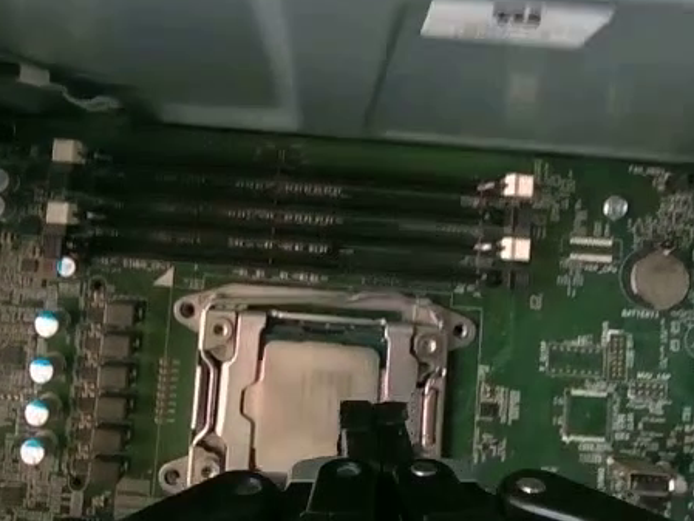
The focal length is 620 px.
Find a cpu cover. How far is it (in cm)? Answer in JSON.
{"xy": [323, 317], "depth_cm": 20.4}
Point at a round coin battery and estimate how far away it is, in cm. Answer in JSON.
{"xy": [657, 274], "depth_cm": 20.7}
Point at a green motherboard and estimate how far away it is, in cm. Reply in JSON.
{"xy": [585, 374], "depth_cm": 21.0}
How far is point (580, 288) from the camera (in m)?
0.212
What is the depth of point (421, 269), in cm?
21.0
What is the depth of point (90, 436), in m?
0.204
